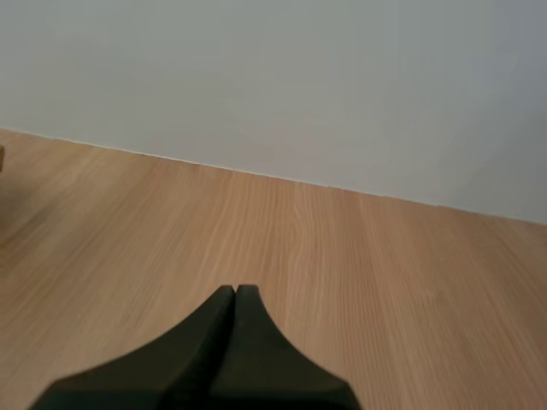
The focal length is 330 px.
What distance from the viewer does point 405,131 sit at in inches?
15.49

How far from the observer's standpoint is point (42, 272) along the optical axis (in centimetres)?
26.4

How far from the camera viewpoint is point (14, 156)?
1.258 feet

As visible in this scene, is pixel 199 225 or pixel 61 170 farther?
pixel 61 170

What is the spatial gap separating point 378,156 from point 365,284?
7.00 inches

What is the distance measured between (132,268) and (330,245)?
19.1cm

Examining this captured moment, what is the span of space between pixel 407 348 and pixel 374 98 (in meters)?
0.262

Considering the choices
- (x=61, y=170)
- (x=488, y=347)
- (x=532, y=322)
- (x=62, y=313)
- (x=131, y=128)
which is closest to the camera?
(x=62, y=313)

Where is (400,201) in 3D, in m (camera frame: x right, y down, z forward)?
(0.167, -0.010, 0.444)

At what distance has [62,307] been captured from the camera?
0.794 feet

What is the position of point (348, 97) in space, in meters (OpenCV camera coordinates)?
(0.082, -0.126, 0.375)

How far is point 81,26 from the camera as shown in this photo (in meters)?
0.347

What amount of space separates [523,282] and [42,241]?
0.476 metres

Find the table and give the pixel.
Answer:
[359,257]

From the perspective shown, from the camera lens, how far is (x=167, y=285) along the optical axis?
0.273 metres

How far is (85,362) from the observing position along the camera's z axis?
8.39 inches

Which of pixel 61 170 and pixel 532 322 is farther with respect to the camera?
pixel 61 170

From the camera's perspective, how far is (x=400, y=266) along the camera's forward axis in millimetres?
339
